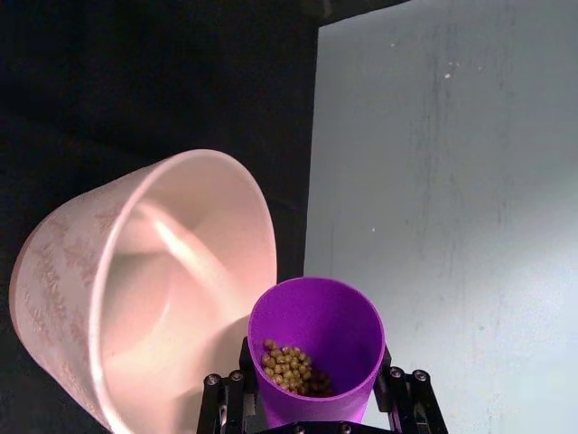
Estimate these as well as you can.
is pixel (474, 99) more distant from the lens than the cup at pixel (317, 347)
=> yes
Checking: how far is the bowl at pixel (135, 298) from my camera right now? Round it. Spell it out.
=> eight inches
What depth does the camera see pixel (53, 201) at? Round it. Spell it out.
=> seven inches
Pixel (202, 21) is how far from the camera? Round it. Spell it out.
=> eleven inches
Q: distance between the cup at pixel (317, 347) and pixel (187, 313)? Round it. Spell it out.
=> four inches
I'd like the distance from the camera to pixel (468, 227). Round it. Spell it out.
=> twenty-seven inches
Of pixel (187, 313) and pixel (554, 285), which has the smaller depth?
=> pixel (187, 313)
